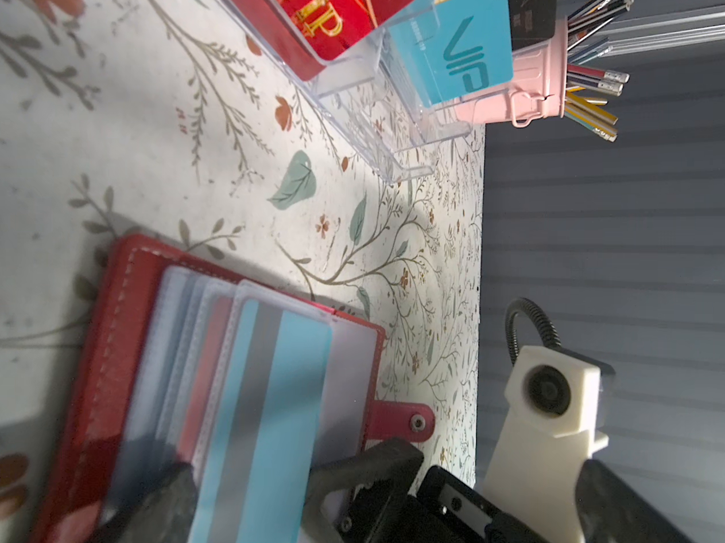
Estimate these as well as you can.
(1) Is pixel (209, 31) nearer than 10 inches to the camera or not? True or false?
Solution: true
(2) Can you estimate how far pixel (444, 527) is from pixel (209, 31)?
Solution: 8.4 inches
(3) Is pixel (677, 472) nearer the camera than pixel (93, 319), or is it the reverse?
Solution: pixel (93, 319)
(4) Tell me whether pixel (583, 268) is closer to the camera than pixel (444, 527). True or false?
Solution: false
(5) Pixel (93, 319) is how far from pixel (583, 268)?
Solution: 28.3 inches
